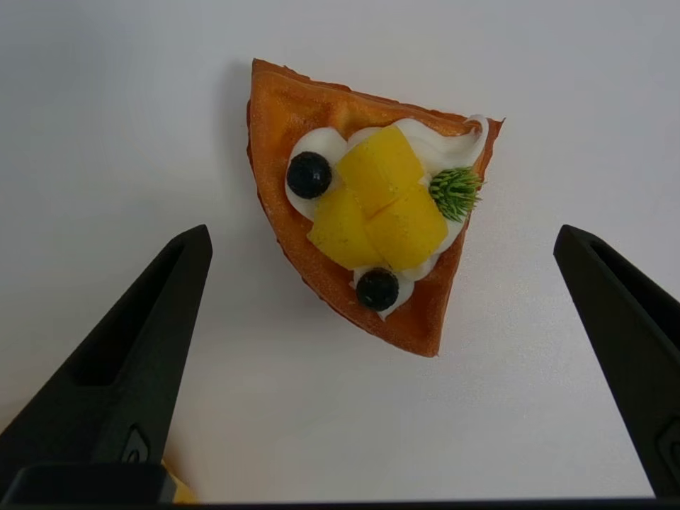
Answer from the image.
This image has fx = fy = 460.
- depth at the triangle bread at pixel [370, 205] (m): 0.126
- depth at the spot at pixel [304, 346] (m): 0.186
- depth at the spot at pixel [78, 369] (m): 0.077
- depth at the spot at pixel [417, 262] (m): 0.129
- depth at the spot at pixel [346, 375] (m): 0.187
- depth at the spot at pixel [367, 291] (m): 0.135
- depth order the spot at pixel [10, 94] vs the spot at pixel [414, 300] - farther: spot at pixel [10, 94]
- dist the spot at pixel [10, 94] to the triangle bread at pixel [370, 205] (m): 0.154
